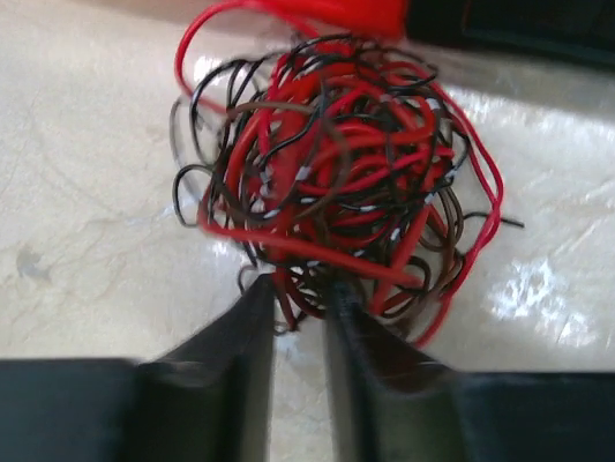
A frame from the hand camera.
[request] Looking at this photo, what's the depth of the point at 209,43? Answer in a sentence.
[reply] Along the camera's viewing axis, the point at 209,43 is 7.0in out.
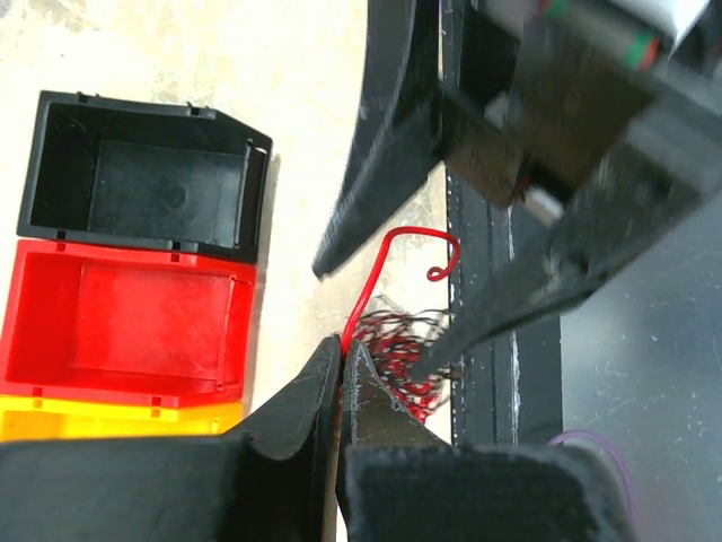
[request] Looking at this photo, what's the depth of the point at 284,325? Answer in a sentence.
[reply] Along the camera's viewing axis, the point at 284,325 is 16.8in out.
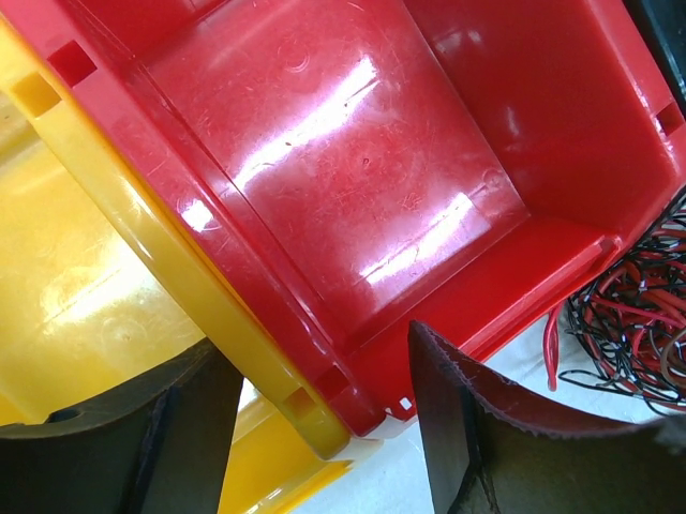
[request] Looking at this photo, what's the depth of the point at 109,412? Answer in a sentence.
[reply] Along the camera's viewing axis, the point at 109,412 is 2.7in out.
